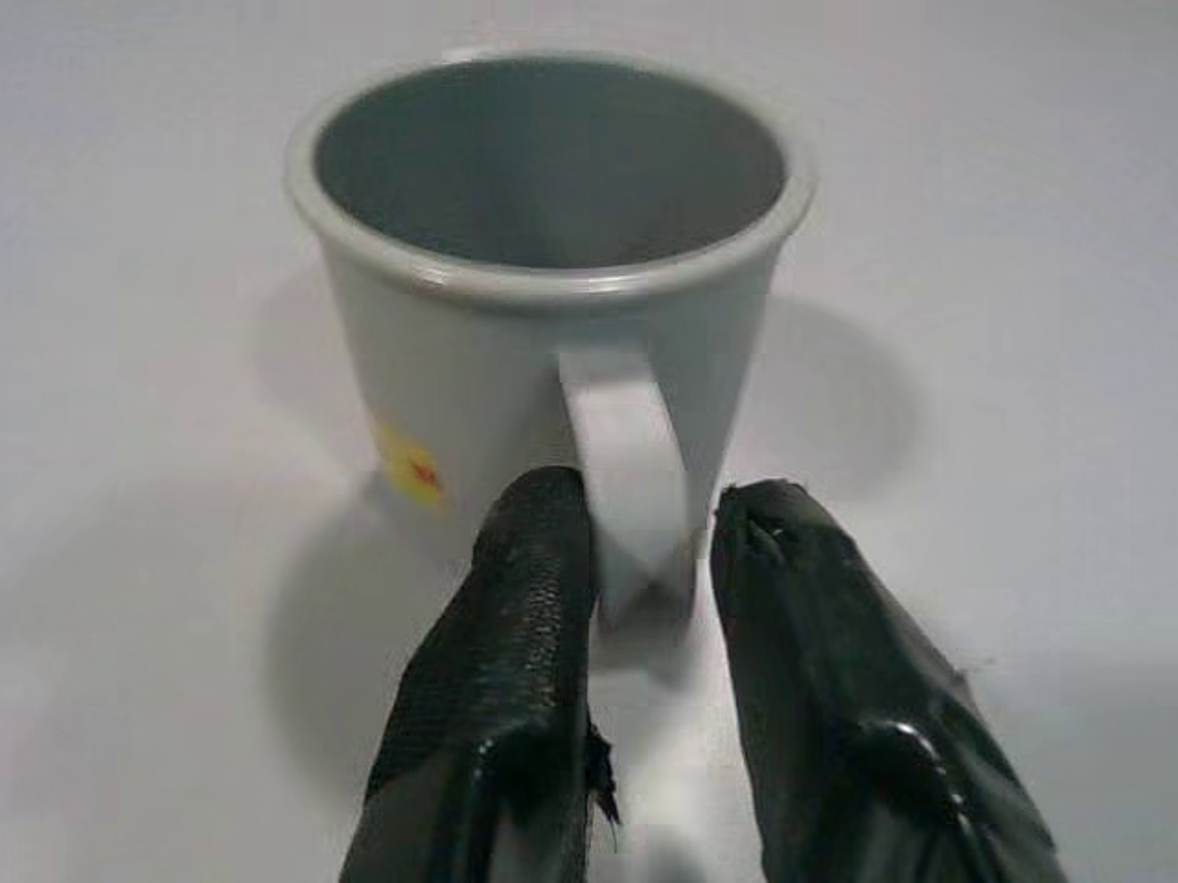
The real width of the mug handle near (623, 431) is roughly 0.5 inches.
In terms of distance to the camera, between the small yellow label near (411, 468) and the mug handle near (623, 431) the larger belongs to the small yellow label.
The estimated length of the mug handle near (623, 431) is 1.4 inches.
